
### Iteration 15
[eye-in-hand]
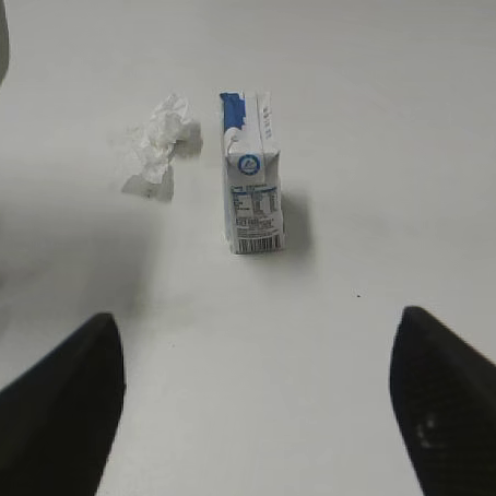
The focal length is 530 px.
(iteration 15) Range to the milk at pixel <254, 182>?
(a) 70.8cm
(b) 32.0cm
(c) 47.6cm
(b) 32.0cm

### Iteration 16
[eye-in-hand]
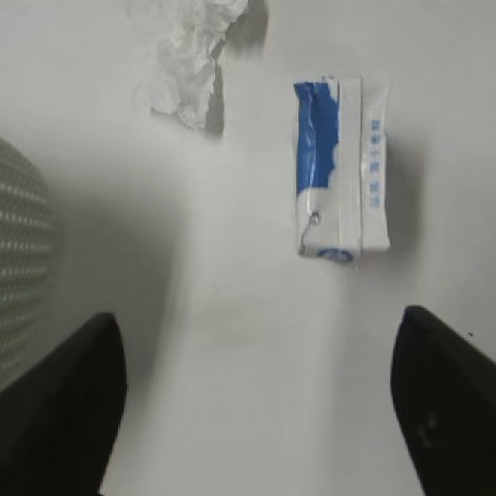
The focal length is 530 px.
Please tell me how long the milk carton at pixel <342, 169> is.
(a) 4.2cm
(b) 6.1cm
(b) 6.1cm
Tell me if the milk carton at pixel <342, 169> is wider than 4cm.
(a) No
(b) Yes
(a) No
